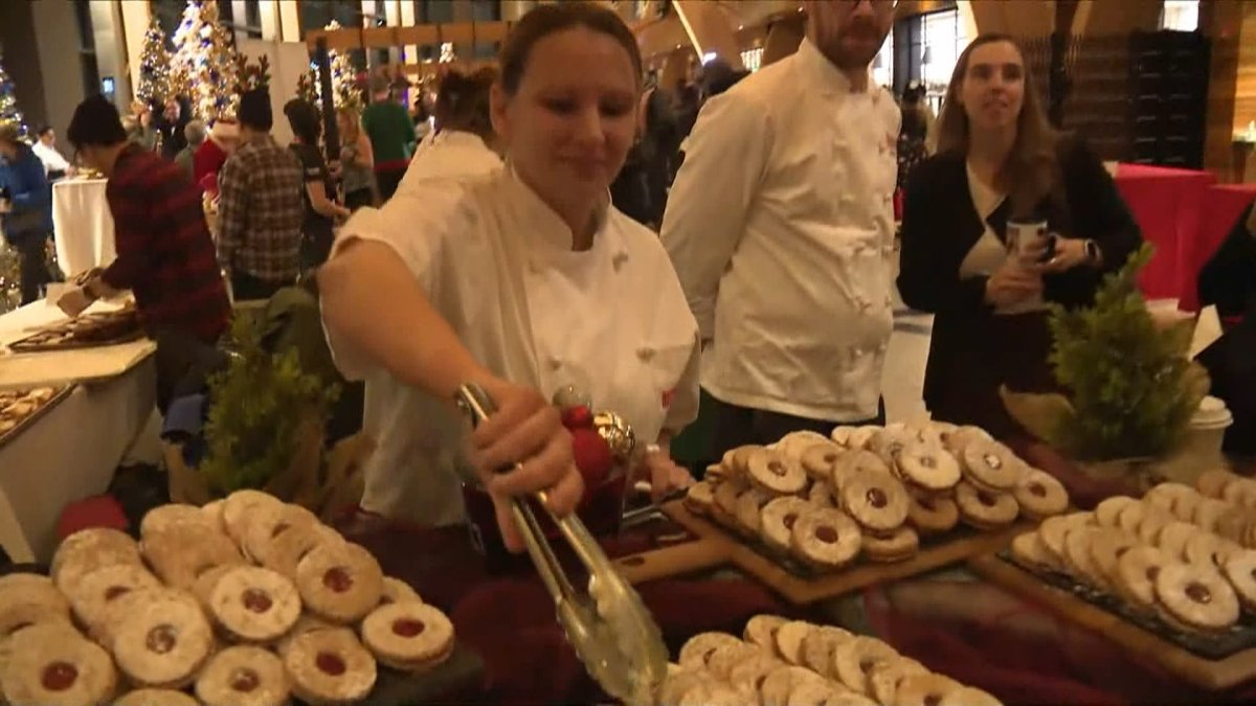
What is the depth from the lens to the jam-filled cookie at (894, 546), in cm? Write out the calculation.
Edge pixels: (862, 549), (920, 541)
Actual size across the view ≈ 6.4 cm
Apparent size = √((920 - 862)² + (549 - 541)²) = 59 px
Focal length ≈ 1130 px
Depth = focal length · actual size / apparent size = 1130 · 6.4 / 59 = 122.6 cm
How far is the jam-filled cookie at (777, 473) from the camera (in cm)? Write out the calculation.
Edge pixels: (746, 462), (807, 483)
Actual size across the view ≈ 7.6 cm
Apparent size = √((807 - 746)² + (483 - 462)²) = 65 px
Depth = focal length · actual size / apparent size = 1130 · 7.6 / 65 = 132.1 cm
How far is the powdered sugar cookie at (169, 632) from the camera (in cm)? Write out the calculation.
Edge pixels: (110, 637), (215, 638)
Actual size across the view ≈ 8.2 cm
Apparent size = √((215 - 110)² + (638 - 637)²) = 105 px
Depth = focal length · actual size / apparent size = 1130 · 8.2 / 105 = 88.2 cm
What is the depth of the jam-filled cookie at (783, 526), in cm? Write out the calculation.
Edge pixels: (796, 496), (767, 546)
Actual size across the view ≈ 6.4 cm
Apparent size = √((796 - 767)² + (546 - 496)²) = 58 px
Depth = focal length · actual size / apparent size = 1130 · 6.4 / 58 = 124.7 cm
